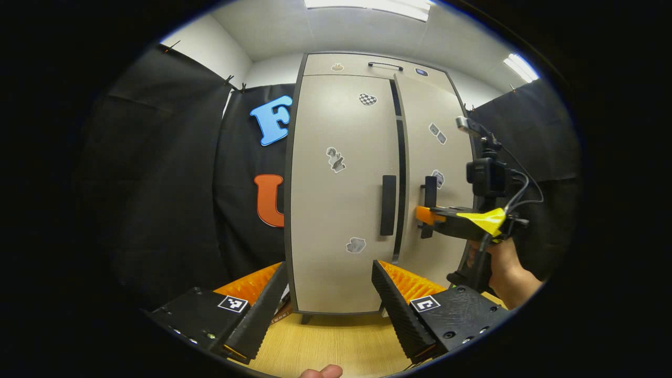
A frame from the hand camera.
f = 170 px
**is the beige shoe cabinet at (341, 158) more distant from the lens than the surface at (266, 156)**
No.

**Distance of the beige shoe cabinet at (341, 158) relative to the surface at (468, 195)? Roughly is fine.**
Best guess: 33 centimeters.

**Let me check the distance from the surface at (356, 127) to the surface at (330, 234). Roughly is fine.**
Straight line: 28 centimeters.

**Can you estimate how far the surface at (401, 258) is from the surface at (226, 241)? Roughly is fine.**
~79 centimeters

**depth from camera for the surface at (401, 258)
Roughly is fine.**
Its depth is about 30 centimeters.

